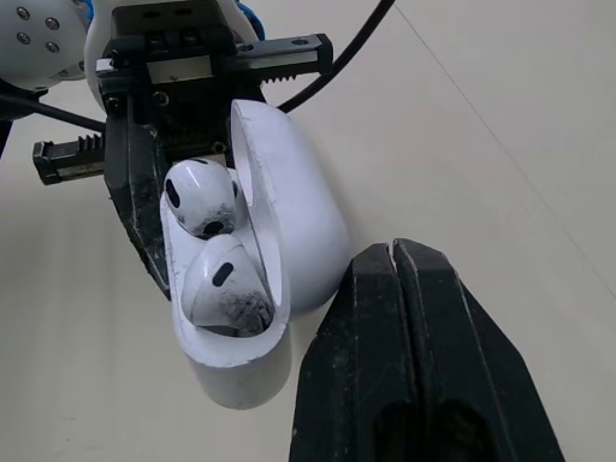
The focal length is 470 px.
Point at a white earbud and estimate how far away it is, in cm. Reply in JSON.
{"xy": [225, 298], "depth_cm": 7.6}
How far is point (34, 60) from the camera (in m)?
0.220
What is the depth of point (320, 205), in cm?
8.1
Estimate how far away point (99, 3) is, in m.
0.152
